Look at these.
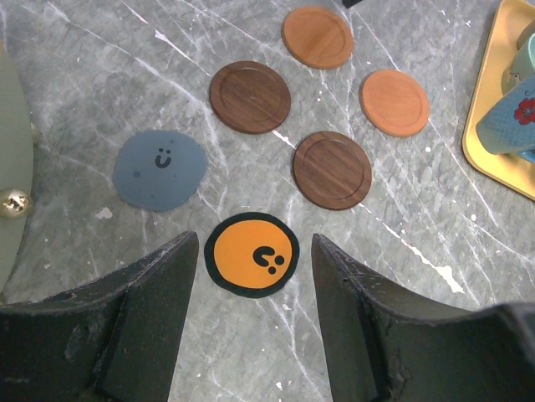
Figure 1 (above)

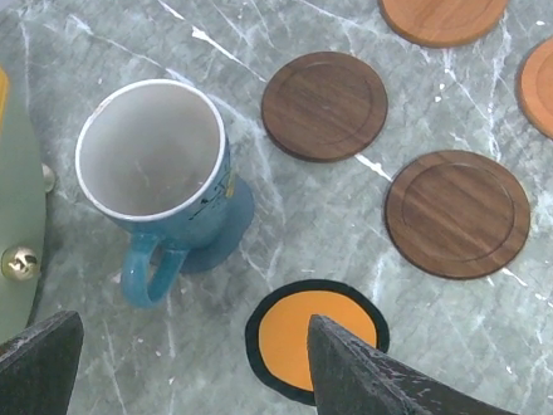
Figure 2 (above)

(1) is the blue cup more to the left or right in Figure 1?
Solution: right
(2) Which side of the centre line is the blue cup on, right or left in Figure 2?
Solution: left
